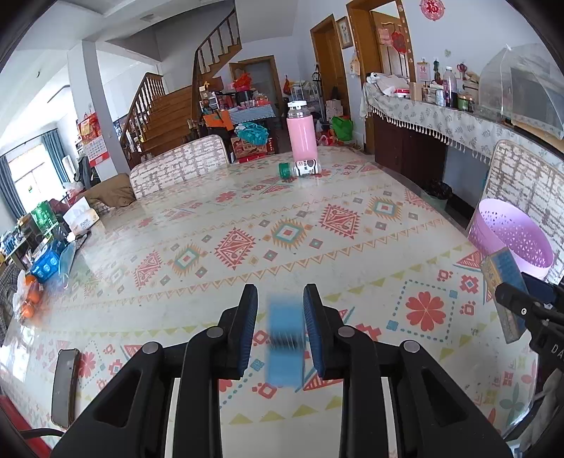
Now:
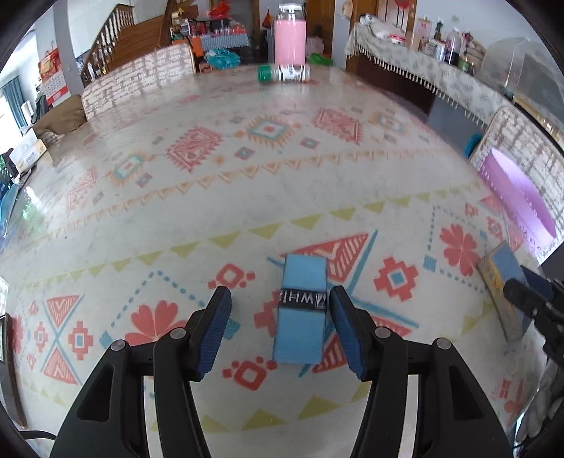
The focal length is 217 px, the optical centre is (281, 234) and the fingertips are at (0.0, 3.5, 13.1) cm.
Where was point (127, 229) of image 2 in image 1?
[193, 306]
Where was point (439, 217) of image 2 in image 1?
[408, 289]
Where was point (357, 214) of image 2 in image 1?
[342, 297]
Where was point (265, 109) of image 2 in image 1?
[285, 212]
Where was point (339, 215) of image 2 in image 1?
[329, 298]
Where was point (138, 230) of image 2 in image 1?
[201, 308]
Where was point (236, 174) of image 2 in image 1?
[265, 272]
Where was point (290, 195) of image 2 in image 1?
[299, 286]
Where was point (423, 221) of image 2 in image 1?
[393, 295]
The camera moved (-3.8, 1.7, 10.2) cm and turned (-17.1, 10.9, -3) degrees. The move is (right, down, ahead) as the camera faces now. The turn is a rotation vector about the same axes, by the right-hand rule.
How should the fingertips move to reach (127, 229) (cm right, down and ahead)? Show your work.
Match in image 1: (193, 306)
Lens distortion: too large to triangulate
Depth ~ 15.9 cm
Right of the camera ~ -13.7 cm
Down from the camera ~ -0.5 cm
From the fingertips = (right, down, depth) - fingertips = (-13.7, -0.5, 15.9) - (0.0, 3.5, 13.1) = (-13.7, -4.0, 2.8) cm
Is that point where the fingertips would close? no
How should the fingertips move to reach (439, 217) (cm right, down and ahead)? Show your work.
Match in image 1: (408, 289)
Lens distortion: too large to triangulate
Depth ~ 16.2 cm
Right of the camera ~ 14.7 cm
Down from the camera ~ -1.5 cm
From the fingertips = (right, down, depth) - fingertips = (14.7, -1.5, 16.2) - (0.0, 3.5, 13.1) = (14.7, -5.0, 3.1) cm
Is that point where the fingertips would close? no
